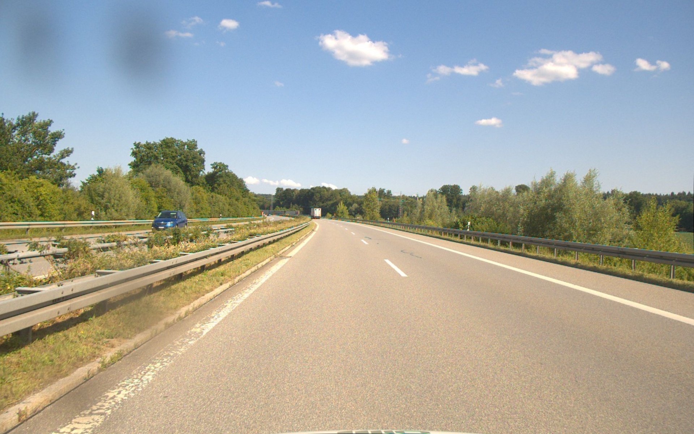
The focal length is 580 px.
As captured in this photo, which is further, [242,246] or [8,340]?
[242,246]

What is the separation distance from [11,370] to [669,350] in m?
6.96

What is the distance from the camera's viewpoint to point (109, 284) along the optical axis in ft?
24.3

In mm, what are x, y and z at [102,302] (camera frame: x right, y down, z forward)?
(-3033, 1020, 7061)

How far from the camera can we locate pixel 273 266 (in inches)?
708

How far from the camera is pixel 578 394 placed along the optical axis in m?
5.20

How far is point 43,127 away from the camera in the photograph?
203 feet

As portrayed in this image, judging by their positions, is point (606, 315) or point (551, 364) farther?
point (606, 315)

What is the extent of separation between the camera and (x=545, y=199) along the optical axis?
41289mm

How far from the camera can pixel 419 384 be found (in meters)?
5.35

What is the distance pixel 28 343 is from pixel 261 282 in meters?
7.63

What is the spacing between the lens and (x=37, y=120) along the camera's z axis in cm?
6054

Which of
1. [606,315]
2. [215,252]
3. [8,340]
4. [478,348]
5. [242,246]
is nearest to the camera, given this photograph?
[8,340]

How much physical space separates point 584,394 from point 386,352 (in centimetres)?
226

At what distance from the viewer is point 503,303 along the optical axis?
1044cm

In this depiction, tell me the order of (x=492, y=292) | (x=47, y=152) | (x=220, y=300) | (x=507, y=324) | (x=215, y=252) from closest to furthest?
(x=507, y=324)
(x=220, y=300)
(x=492, y=292)
(x=215, y=252)
(x=47, y=152)

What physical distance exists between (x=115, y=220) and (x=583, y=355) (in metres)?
47.3

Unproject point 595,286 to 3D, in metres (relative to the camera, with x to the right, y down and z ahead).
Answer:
(5.41, 1.57, 13.03)

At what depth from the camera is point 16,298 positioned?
5880 mm

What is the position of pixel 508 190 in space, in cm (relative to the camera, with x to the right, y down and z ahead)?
(1377, -194, 5159)

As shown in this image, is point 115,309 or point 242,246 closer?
point 115,309

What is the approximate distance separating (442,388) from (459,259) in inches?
645

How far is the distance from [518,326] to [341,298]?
3681 millimetres
